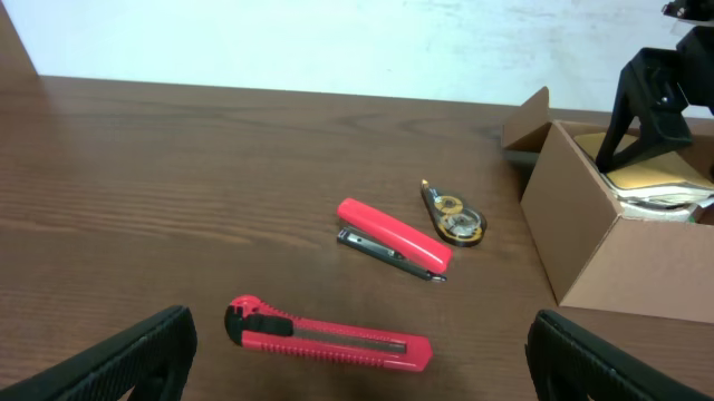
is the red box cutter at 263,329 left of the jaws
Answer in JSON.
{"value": true}

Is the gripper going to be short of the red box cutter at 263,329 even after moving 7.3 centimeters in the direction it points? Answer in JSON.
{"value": true}

